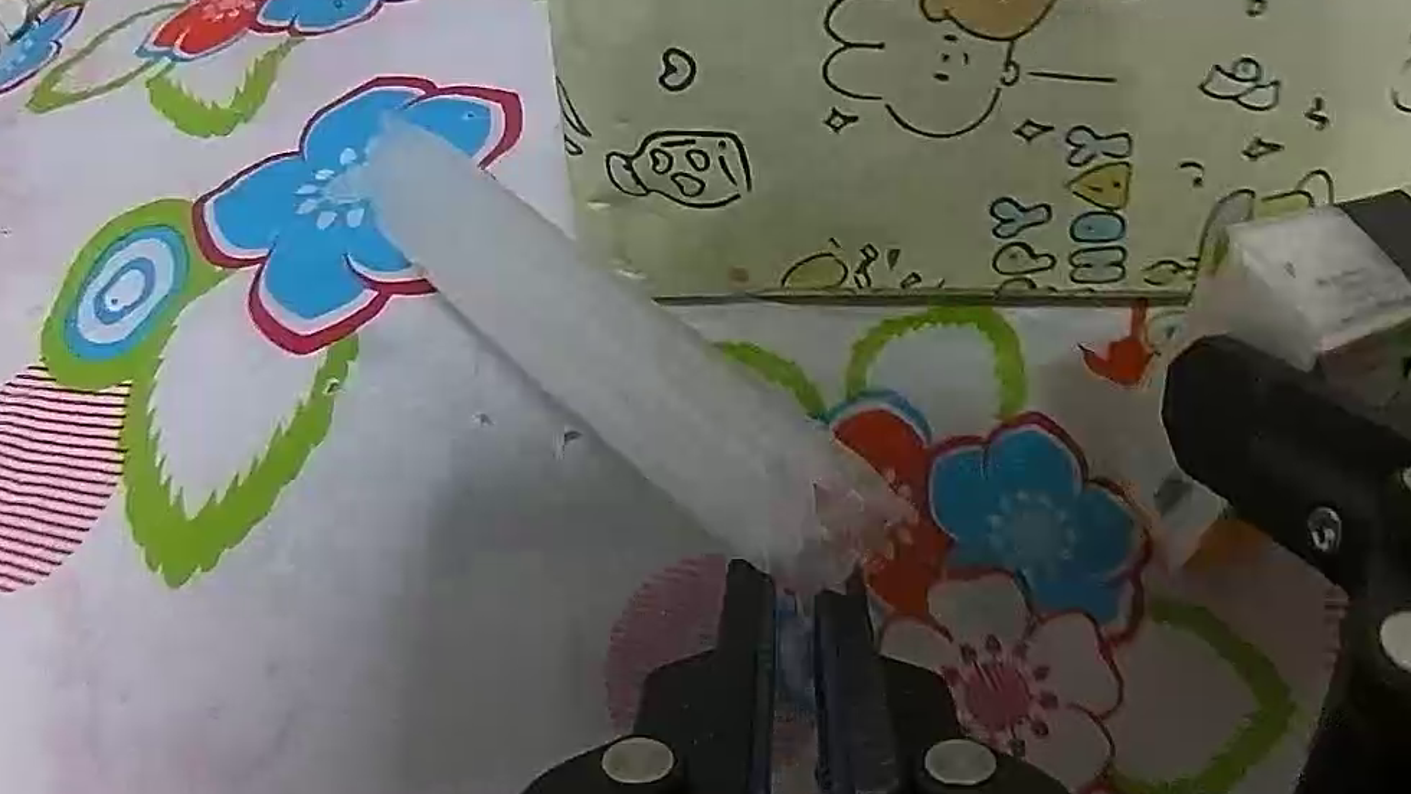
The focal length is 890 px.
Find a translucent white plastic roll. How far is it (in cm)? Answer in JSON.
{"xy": [703, 433], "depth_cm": 14.3}
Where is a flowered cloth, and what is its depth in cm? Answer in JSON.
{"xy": [151, 543], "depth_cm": 13.6}
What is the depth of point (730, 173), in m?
0.14
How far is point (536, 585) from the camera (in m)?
0.14
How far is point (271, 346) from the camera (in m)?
0.17
